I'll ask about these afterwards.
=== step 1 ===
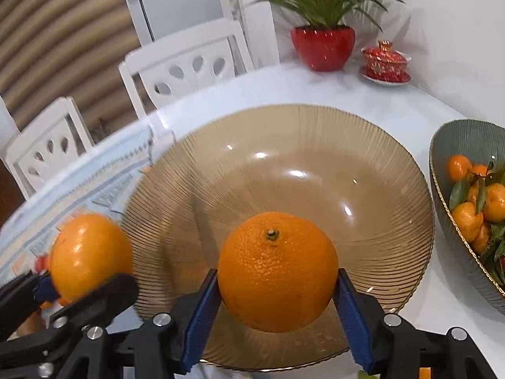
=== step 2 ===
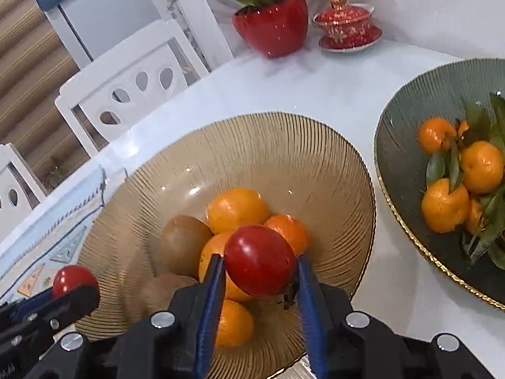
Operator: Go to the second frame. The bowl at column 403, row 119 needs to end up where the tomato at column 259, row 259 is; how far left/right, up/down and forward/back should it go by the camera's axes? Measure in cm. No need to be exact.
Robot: 13 cm left, 8 cm down and 13 cm back
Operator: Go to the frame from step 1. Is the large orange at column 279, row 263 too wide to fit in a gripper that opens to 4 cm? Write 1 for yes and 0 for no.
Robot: 1
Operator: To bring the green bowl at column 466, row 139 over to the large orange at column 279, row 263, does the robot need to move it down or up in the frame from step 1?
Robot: down
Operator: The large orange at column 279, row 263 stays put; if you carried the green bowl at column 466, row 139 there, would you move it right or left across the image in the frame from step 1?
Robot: left
